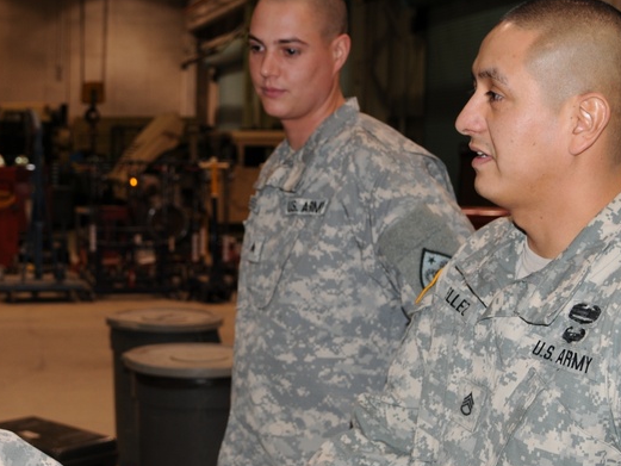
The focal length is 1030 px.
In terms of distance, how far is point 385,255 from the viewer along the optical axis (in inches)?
103

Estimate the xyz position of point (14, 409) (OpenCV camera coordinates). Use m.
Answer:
(-2.01, 1.21, 6.87)

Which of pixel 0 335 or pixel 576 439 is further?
pixel 0 335

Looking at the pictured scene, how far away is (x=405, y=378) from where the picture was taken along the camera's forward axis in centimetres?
205

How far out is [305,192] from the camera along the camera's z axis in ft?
9.06

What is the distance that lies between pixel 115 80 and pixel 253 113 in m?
5.93

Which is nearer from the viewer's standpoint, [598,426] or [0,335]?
[598,426]

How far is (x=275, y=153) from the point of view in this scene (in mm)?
3150

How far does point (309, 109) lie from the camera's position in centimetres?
284

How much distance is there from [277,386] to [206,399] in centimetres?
147

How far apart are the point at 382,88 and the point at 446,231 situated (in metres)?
10.4

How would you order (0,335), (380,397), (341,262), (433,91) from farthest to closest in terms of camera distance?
1. (433,91)
2. (0,335)
3. (341,262)
4. (380,397)

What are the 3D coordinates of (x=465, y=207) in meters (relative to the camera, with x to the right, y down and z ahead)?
(0.84, -0.14, 5.72)

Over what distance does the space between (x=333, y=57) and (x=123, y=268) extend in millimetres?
9990

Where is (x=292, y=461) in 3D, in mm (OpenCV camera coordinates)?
(-47, 584, 2649)

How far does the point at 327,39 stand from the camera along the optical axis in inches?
112

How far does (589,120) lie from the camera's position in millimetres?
1746

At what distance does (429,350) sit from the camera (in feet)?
6.46

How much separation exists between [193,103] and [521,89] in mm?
21148

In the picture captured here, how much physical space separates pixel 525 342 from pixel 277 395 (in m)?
1.09

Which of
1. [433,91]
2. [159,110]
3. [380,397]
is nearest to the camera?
[380,397]

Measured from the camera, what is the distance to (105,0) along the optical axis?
67.9 feet
